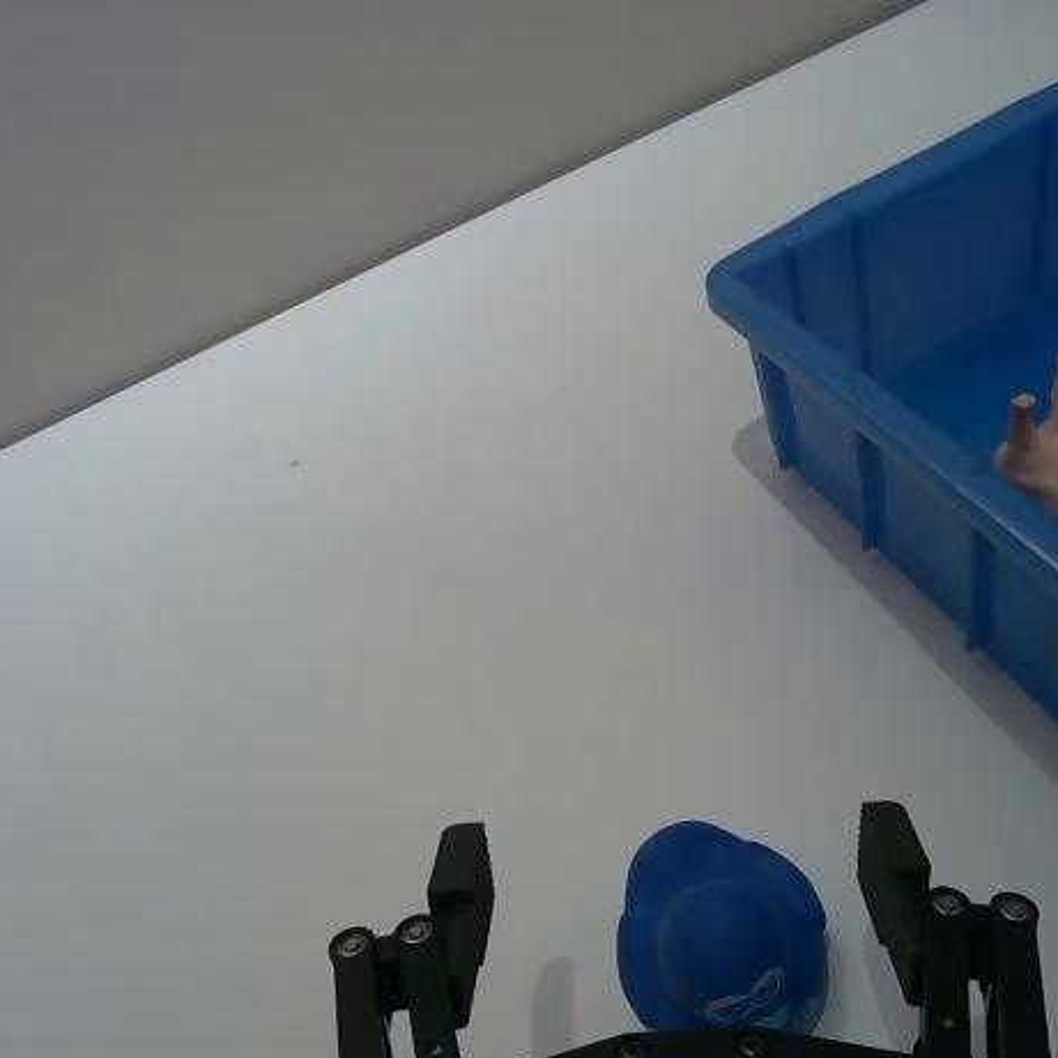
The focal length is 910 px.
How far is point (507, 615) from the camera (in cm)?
30.1
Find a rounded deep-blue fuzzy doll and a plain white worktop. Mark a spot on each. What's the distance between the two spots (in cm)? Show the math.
Rounded deep-blue fuzzy doll: at (725, 928), depth: about 17.0 cm
Plain white worktop: at (348, 647), depth: about 30.8 cm
Offset in the image plane: about 11.9 cm
Depth offset = 30.8 - 17.0 = 13.8 cm
Distance = sqrt(offset in the image plane^2 + depth offset^2) = sqrt(11.9^2 + 13.8^2) = 18.2 cm
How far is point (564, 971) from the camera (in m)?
0.219
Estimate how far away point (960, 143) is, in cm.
28.5
